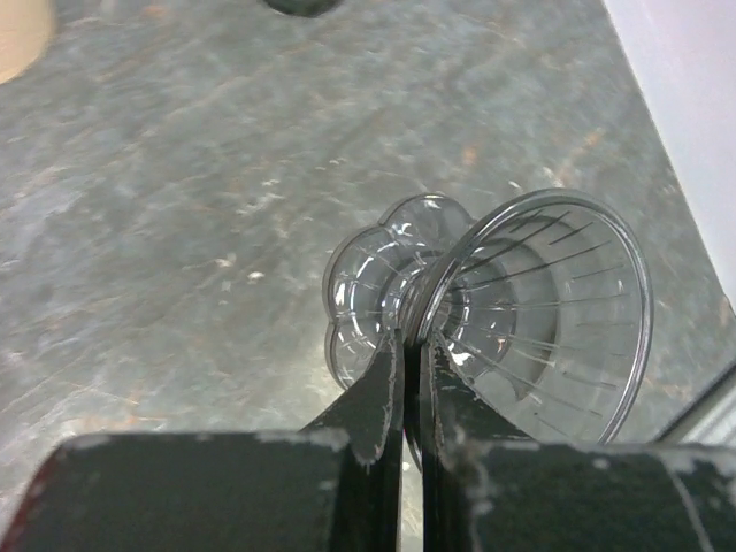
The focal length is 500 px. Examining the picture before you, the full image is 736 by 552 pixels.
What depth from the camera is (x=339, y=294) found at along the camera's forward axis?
0.716 feet

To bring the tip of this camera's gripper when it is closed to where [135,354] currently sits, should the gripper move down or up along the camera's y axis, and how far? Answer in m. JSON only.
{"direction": "down", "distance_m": 0.037}

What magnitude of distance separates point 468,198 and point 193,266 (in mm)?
251

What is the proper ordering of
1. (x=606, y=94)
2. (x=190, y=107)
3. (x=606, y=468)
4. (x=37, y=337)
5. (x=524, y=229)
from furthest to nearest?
(x=606, y=94) → (x=190, y=107) → (x=37, y=337) → (x=524, y=229) → (x=606, y=468)

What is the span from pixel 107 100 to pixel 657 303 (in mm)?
571

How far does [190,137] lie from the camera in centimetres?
39.7

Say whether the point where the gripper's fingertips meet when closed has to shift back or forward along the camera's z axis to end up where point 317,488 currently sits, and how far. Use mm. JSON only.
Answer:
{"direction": "back", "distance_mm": 117}

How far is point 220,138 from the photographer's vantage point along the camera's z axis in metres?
0.404

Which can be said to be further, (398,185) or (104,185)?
(398,185)

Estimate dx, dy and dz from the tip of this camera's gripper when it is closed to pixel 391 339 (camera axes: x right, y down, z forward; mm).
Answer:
(-8, -2, -20)

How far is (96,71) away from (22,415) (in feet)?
0.799

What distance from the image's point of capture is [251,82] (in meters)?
0.415

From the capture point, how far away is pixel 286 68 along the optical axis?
0.426 metres

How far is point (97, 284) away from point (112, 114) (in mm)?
125

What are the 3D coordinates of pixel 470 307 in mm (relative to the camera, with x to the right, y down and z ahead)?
(42, 13, 198)

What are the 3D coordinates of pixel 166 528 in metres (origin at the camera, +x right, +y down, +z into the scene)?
(-0.012, 0.015, 0.031)

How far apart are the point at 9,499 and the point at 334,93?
374 millimetres

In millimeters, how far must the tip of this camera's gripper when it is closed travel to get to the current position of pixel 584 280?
79

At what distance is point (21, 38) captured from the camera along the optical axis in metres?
0.359

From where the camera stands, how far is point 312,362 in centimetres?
41.0

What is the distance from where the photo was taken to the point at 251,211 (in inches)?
15.98

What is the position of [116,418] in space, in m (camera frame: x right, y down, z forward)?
(-0.173, 0.099, 0.363)

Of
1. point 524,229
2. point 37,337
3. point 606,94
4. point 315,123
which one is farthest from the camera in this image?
point 606,94

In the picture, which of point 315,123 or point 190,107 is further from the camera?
point 315,123

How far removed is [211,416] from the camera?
382 mm

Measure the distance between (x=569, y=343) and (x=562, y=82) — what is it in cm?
43.7

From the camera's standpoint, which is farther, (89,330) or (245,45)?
(245,45)
